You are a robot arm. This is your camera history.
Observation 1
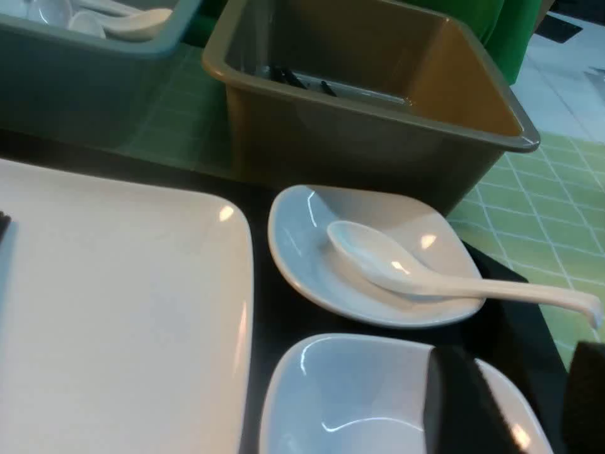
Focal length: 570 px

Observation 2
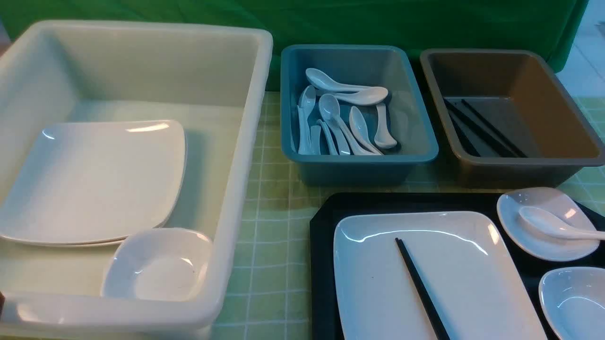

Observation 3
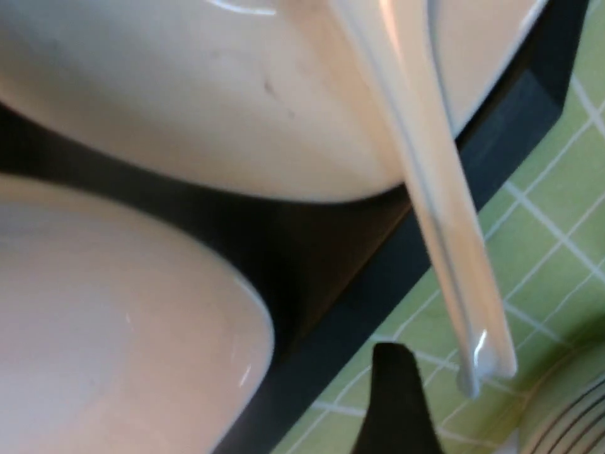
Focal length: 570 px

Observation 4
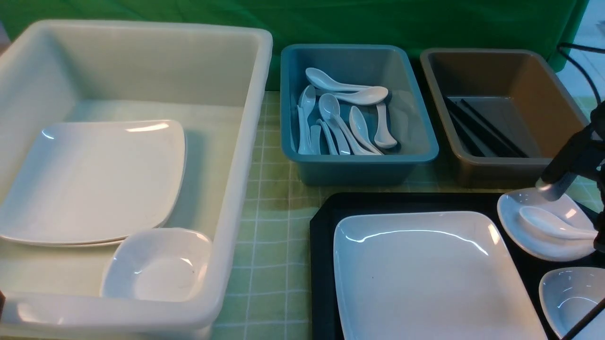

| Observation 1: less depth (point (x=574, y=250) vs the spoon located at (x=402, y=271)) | The spoon located at (x=402, y=271) |
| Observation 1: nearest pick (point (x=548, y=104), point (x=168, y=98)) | Point (x=168, y=98) |
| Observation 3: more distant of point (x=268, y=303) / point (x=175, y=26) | Point (x=268, y=303) |
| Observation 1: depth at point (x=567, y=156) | 58.9 cm |
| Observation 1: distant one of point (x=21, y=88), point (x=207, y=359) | Point (x=21, y=88) |
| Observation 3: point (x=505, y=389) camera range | 32.1 cm |
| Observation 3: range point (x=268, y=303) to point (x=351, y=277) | 2.9 cm |
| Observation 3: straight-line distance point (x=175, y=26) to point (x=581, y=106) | 16.5 cm |
